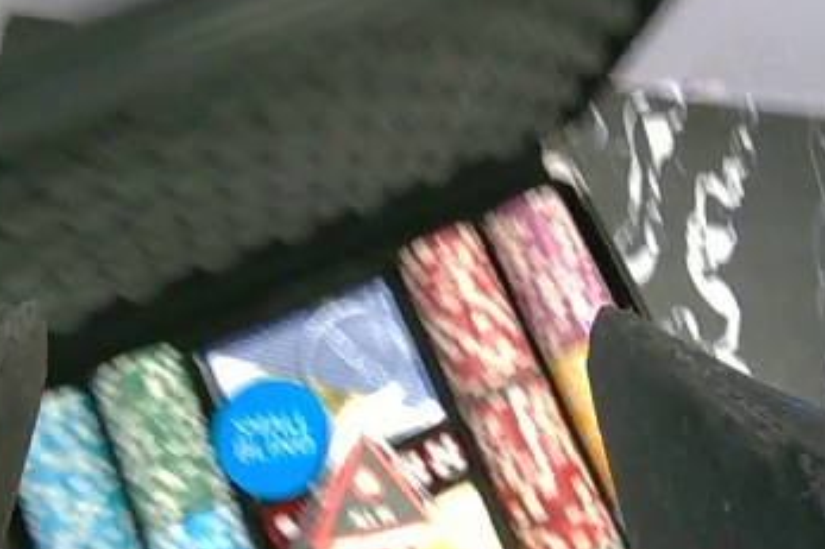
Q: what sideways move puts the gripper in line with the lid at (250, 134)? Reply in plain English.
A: Probably 0.9 inches to the left.
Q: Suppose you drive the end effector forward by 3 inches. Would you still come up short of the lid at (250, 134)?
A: Yes.
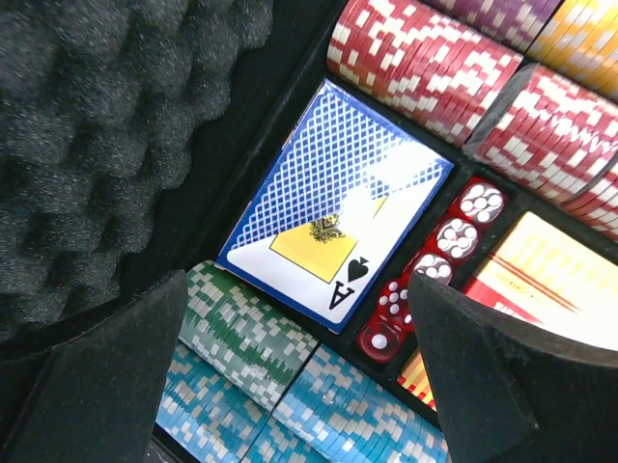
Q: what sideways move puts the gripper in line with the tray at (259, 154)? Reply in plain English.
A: Probably 0.7 inches to the left.
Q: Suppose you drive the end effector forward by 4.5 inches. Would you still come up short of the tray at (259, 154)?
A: No.
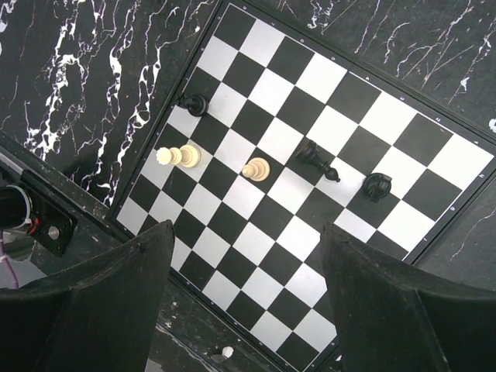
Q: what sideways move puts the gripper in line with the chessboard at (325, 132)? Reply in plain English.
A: Probably 3.0 inches to the right.
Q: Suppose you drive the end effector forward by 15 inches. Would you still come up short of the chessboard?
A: No.
